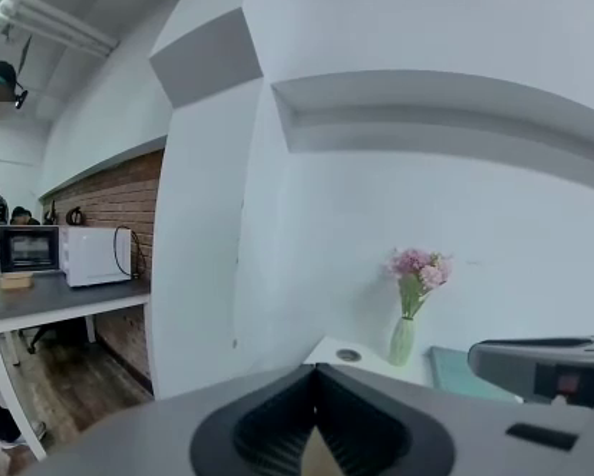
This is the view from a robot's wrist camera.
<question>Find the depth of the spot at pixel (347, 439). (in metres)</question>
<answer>0.067 metres.</answer>
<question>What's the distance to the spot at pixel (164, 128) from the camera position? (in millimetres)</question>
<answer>796 millimetres.</answer>
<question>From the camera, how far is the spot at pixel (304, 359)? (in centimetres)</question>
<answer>62.2 centimetres.</answer>
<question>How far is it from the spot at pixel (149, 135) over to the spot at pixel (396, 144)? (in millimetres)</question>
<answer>991 millimetres.</answer>
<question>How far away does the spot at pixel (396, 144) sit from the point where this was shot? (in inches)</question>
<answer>21.4 inches.</answer>
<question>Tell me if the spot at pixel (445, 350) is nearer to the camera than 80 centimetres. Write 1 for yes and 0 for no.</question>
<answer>1</answer>
